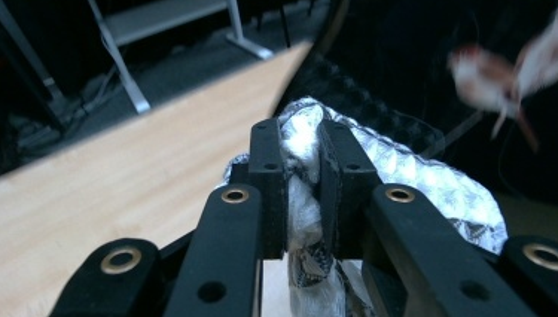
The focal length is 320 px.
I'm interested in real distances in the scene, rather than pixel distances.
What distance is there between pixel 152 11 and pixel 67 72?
1.945ft

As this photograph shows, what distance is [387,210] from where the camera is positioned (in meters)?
0.07

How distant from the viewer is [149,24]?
175.6 centimetres

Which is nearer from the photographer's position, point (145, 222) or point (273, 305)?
point (273, 305)

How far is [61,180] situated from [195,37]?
2058 millimetres

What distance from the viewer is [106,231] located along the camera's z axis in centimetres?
30.0

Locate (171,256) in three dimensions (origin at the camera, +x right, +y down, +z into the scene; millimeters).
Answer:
(-23, 21, 69)

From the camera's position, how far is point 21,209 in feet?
1.10

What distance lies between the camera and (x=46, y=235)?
30.4 cm

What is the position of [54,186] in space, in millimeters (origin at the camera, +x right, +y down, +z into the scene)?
(-250, 31, 354)

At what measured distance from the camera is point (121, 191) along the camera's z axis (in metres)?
0.34

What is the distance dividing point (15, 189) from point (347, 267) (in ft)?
1.35

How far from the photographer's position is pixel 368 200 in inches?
3.15

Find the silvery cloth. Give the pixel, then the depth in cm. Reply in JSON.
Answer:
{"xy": [421, 179], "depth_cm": 10.0}

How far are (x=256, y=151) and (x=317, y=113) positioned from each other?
3.0cm

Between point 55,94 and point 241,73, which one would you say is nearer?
point 241,73

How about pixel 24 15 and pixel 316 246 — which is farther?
pixel 24 15

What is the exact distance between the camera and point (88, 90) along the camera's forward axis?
187.0 cm
